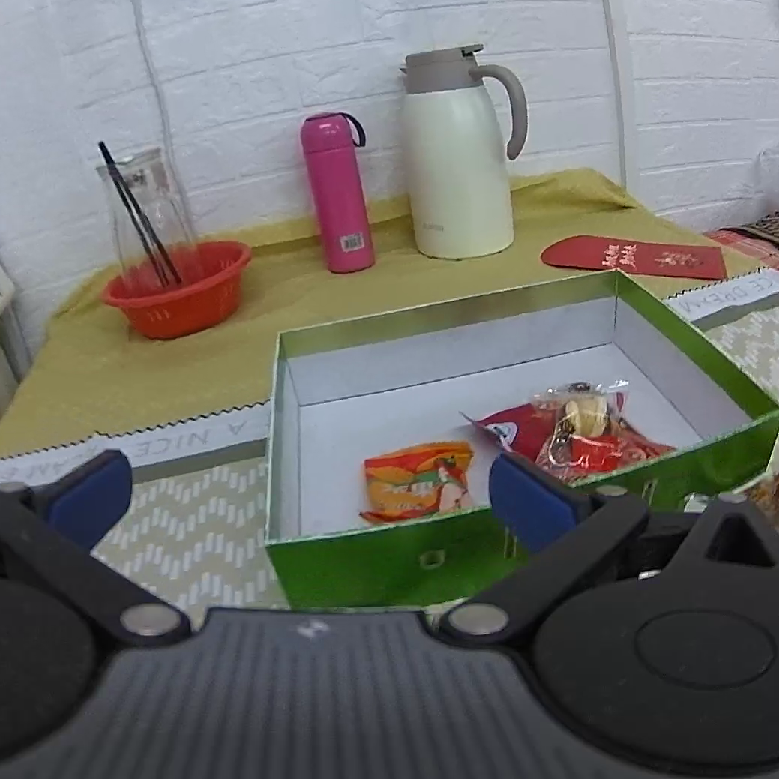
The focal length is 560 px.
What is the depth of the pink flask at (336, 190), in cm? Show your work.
Actual size: about 19.9 cm
Opposite edges: (331, 113), (343, 272)
Apparent size = sqrt((343 - 331)^2 + (272 - 113)^2) = 159 px
Distance from the camera = focal length * actual size / apparent size = 560 * 19.9 / 159 = 70.1 cm
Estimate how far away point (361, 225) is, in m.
0.688
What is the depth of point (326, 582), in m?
0.242
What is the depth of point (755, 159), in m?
0.787
